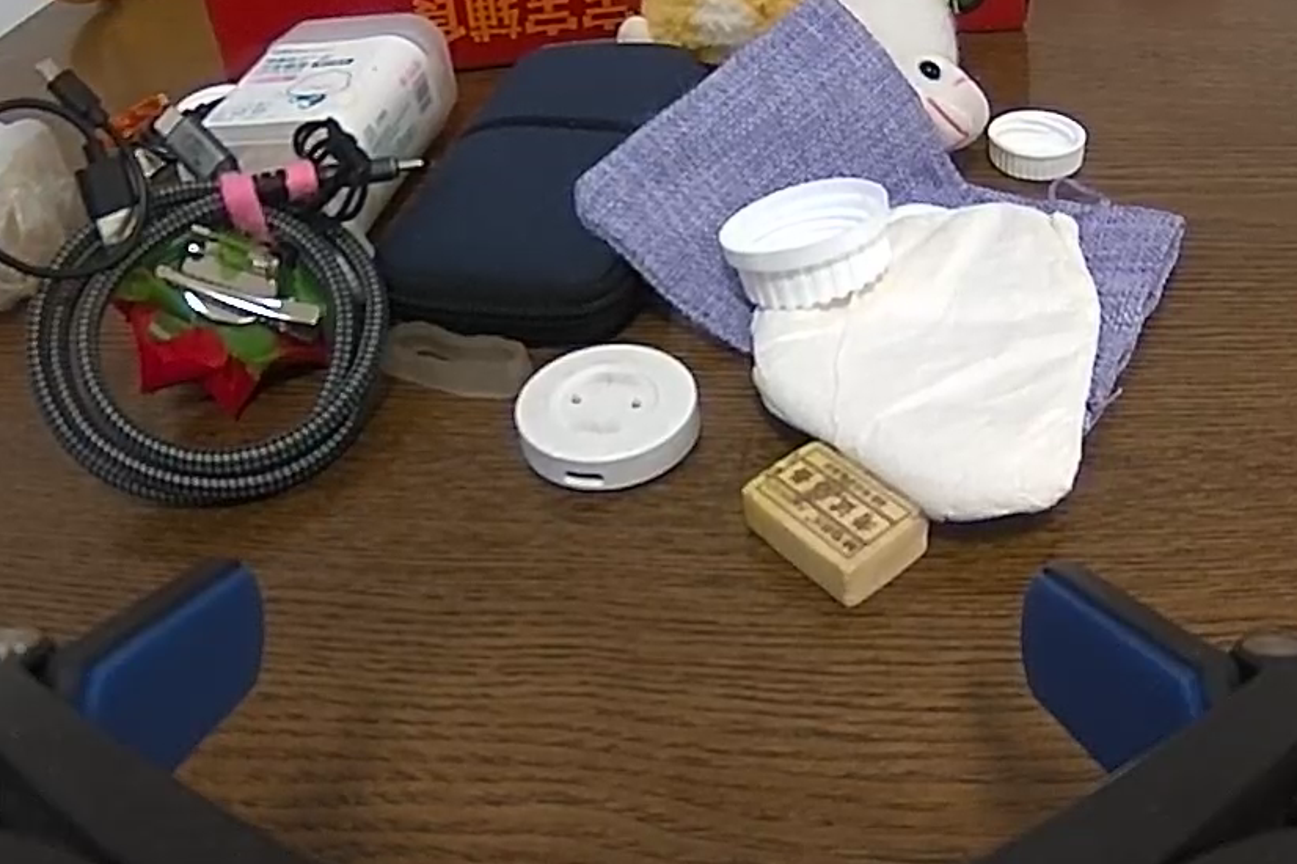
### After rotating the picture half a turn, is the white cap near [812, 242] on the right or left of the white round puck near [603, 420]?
left

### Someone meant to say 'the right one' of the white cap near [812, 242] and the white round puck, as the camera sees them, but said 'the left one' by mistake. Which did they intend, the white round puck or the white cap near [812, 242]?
the white cap

